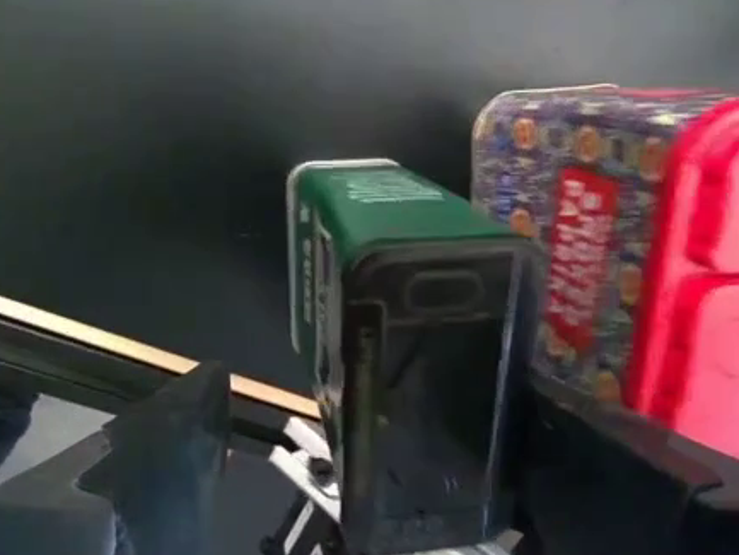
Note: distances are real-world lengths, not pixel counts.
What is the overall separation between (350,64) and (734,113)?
3.50 inches

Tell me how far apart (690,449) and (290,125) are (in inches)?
4.61

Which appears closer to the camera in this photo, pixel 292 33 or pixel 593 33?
pixel 292 33

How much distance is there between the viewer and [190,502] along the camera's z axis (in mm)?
80

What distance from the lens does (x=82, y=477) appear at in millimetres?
58

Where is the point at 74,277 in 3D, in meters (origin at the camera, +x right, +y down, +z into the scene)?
(-0.084, 0.000, 0.148)

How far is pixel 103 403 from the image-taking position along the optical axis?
0.532 ft

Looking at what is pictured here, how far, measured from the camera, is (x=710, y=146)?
0.305 ft

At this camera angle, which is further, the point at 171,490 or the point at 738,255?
the point at 738,255

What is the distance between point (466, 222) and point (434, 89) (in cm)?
7.5

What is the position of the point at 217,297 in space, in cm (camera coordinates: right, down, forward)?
(-4.6, 0.6, 16.1)

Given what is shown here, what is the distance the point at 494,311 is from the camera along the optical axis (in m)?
0.09

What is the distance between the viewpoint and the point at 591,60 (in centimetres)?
16.5

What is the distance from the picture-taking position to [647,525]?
0.221 feet

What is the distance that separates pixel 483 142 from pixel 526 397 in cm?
8.4

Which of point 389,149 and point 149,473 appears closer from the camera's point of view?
point 149,473

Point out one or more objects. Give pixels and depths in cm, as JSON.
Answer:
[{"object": "red-topped patterned container", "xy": [715, 268], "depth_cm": 10.0}, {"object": "black cap", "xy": [417, 354], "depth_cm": 8.9}]

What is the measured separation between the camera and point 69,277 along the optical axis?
0.15m
